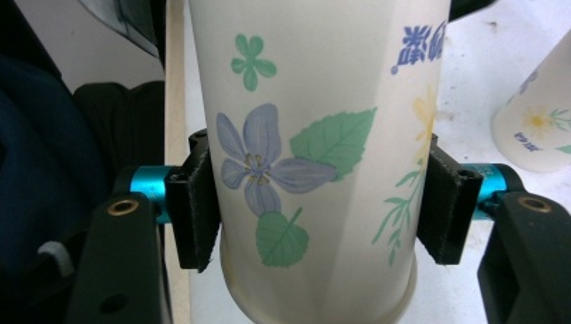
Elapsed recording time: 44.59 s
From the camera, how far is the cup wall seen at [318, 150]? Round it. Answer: 0.06 meters
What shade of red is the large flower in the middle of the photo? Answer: It isn't red; it's bluish-purple.
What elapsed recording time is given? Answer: 44.59 s
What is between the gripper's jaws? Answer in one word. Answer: cup
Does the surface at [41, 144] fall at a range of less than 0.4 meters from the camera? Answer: yes
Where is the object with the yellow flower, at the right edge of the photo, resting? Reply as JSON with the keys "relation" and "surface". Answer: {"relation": "on", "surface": "white tabletop"}
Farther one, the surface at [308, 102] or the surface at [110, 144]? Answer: the surface at [110, 144]
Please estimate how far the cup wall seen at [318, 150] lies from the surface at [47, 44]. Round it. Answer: 1.31 meters
